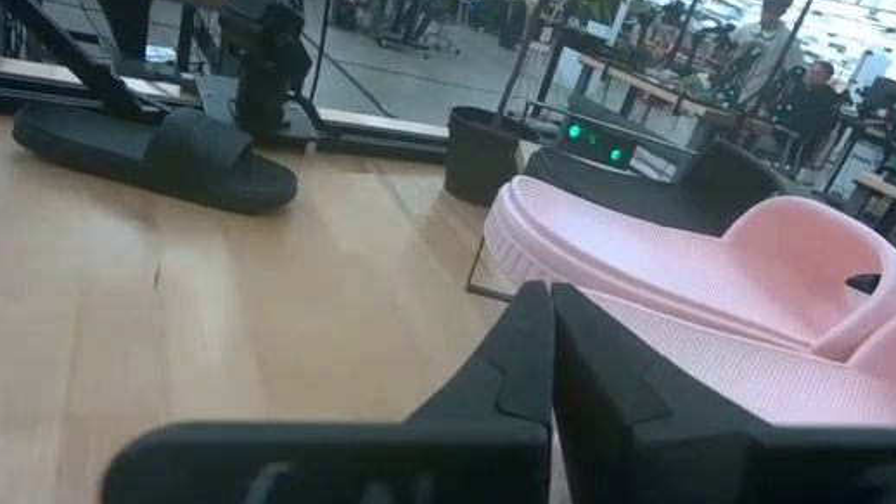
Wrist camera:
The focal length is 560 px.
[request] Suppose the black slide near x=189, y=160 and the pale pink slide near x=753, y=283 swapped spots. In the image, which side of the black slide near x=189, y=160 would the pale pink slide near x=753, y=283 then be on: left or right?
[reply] left
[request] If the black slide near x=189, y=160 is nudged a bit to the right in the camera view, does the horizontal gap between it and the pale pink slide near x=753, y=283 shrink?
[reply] yes
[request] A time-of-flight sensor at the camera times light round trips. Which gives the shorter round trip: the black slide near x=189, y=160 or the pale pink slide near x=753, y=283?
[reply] the pale pink slide
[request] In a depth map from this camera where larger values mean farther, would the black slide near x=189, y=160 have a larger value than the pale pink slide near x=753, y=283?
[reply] yes
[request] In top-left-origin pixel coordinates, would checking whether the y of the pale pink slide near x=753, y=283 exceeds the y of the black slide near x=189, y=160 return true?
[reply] yes
